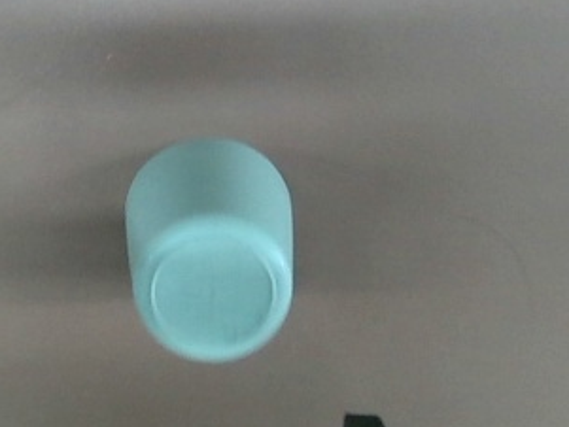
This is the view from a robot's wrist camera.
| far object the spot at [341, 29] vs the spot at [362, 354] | the spot at [362, 354] |
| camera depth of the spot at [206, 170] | 0.30 m |
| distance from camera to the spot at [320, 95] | 0.32 m |
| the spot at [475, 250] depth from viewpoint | 0.36 m |
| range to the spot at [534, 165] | 0.35 m |
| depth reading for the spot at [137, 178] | 0.32 m |
